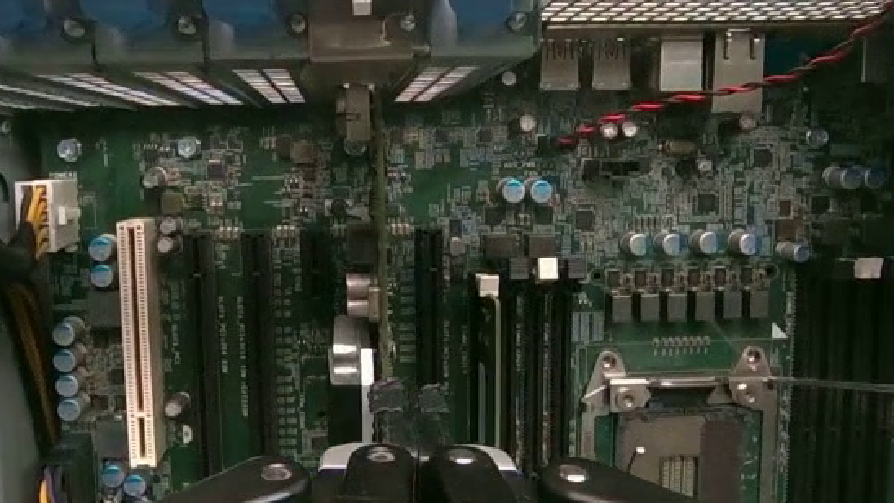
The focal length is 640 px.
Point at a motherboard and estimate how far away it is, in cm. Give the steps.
Pixel: (279, 283)
Edge pixels: (53, 284), (797, 291)
Size in the image = sqrt((797 - 53)^2 + (291 - 284)^2) = 744 px
Physical size ≈ 27.5 cm
Distance = focal length * physical size / size in the image = 640 * 27.5 / 744 = 23.7 cm
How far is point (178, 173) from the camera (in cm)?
22.7
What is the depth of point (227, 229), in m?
0.229
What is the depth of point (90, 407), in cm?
23.1
